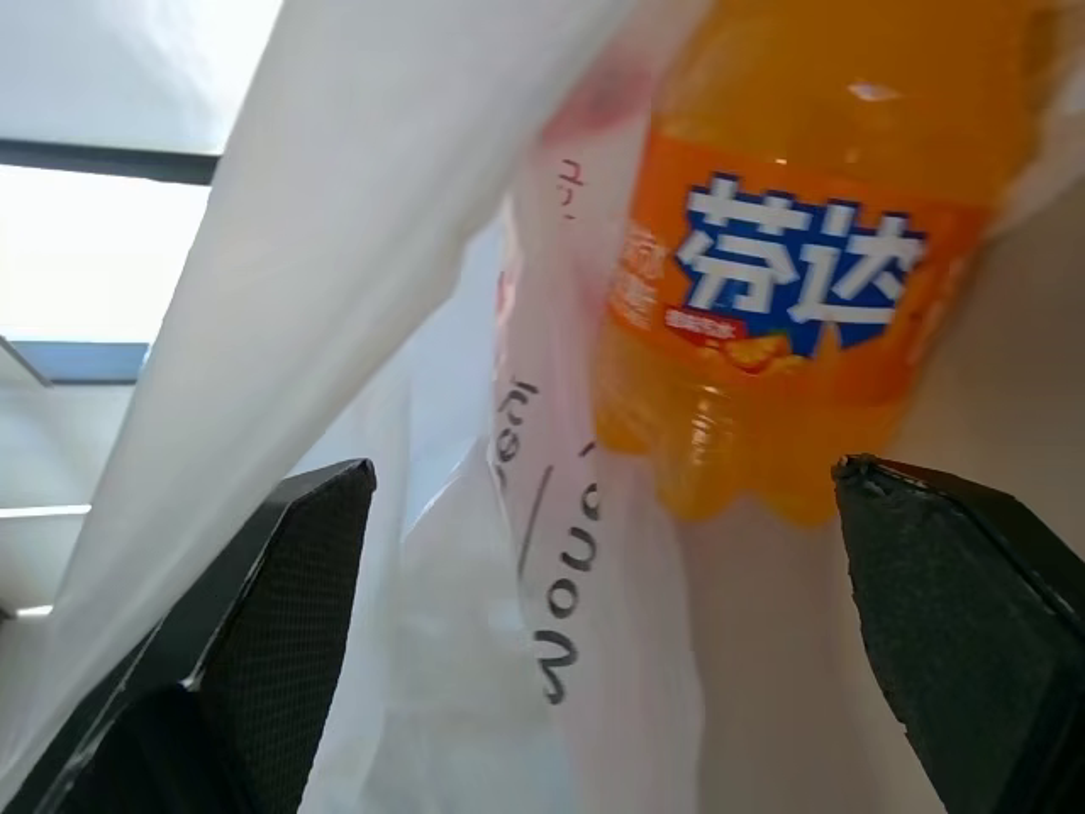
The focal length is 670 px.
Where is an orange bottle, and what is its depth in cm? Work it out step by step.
Pixel: (767, 365)
Opposite edges: (633, 204), (956, 283)
Size in pixels = √((956 − 633)² + (283 − 204)²) = 333 px
True size ≈ 5.7 cm
Distance from the camera = focal length × true size / size in pixels = 670 × 5.7 / 333 = 11.5 cm
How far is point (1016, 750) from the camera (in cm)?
6.3
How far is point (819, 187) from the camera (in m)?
0.10
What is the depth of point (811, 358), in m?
0.12
